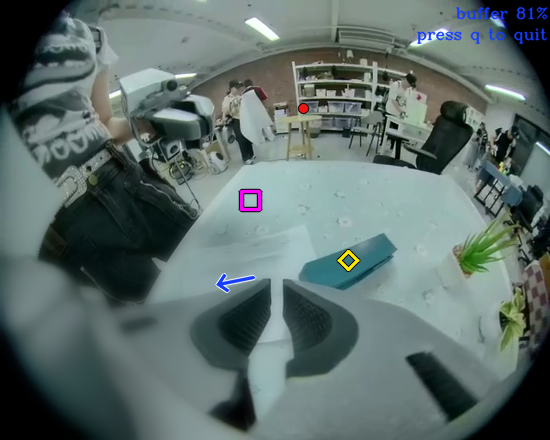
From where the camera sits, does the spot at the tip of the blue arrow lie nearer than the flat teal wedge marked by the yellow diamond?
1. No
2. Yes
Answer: 1
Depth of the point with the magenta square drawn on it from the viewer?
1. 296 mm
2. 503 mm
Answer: 1
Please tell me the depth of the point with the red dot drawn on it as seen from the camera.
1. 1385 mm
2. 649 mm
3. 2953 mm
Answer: 3
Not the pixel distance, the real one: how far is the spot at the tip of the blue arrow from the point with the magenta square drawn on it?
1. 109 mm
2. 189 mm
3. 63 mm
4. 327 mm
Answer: 2
